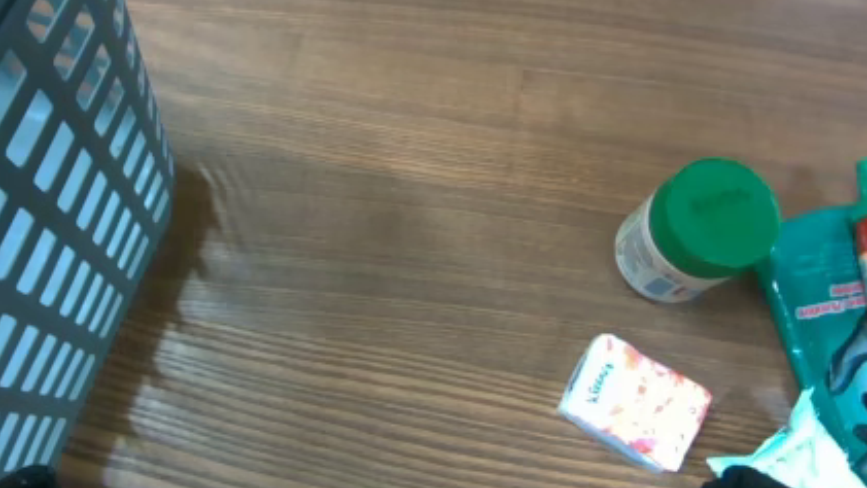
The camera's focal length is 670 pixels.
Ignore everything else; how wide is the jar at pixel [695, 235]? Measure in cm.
6.5 centimetres
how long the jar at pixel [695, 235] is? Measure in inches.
3.9 inches
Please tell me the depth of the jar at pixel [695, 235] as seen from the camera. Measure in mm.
369 millimetres
